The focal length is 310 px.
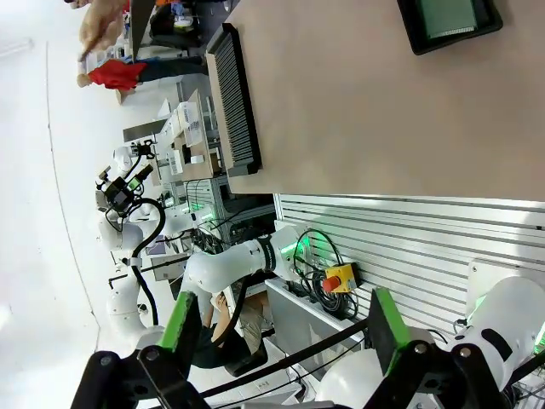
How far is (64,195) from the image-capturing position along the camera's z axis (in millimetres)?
4238

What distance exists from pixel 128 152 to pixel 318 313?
5.616ft

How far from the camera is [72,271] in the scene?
4.390 m

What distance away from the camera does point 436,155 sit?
0.395 metres

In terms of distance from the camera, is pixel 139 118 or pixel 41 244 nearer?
pixel 41 244

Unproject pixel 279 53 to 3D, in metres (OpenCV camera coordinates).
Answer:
(0.013, -0.379, 0.672)

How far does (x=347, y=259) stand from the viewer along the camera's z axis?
0.893 meters

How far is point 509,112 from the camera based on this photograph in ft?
0.908

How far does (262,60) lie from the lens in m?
0.747

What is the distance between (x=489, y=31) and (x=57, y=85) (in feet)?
18.777

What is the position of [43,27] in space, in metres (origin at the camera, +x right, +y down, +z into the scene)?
(-4.059, -3.200, 3.506)

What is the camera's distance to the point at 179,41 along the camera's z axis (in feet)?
10.825

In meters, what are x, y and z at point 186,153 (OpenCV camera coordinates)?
(-0.713, -0.455, 2.369)

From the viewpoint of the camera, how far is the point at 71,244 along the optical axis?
436.5cm

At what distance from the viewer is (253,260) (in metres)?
1.016

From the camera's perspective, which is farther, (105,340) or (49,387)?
(105,340)

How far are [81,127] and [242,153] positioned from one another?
188.36 inches

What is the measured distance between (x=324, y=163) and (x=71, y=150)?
510.8 cm

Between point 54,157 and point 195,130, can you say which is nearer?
point 195,130

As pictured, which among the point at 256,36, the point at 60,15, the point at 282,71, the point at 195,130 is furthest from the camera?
the point at 60,15

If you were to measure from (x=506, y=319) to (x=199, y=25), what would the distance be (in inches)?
173.93

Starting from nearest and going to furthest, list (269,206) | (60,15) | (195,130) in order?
(195,130)
(269,206)
(60,15)

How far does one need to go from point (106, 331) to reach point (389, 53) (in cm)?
575.3
